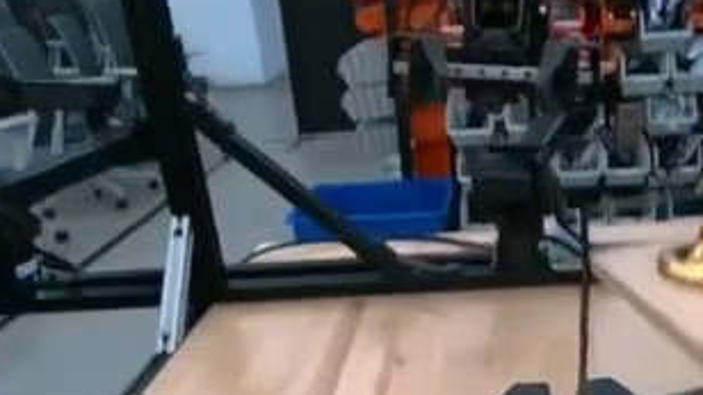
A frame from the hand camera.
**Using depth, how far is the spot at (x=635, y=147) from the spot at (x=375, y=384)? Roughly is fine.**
191cm

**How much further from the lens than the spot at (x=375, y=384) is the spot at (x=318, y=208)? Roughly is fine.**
16cm

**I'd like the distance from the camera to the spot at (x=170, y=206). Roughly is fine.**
86cm

